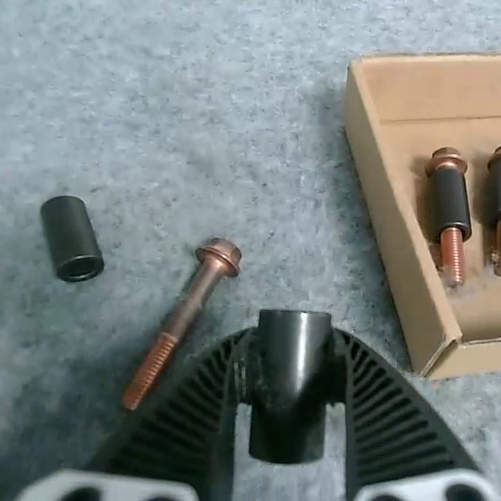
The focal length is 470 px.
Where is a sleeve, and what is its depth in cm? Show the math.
Position in the image: (70, 239)
Edge pixels: (59, 196), (83, 280)
Size in pixels = √((83 − 59)² + (280 − 196)²) = 87 px
Actual size ≈ 3.7 cm
Depth = focal length × actual size ÷ size in pixels = 470 × 3.7 ÷ 87 = 20.0 cm
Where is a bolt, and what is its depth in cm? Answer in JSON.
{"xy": [180, 324], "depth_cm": 18.0}
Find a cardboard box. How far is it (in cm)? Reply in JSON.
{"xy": [389, 208], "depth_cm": 19.4}
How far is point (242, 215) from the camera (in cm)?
22.0
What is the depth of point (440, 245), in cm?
21.9
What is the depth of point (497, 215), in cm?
22.3
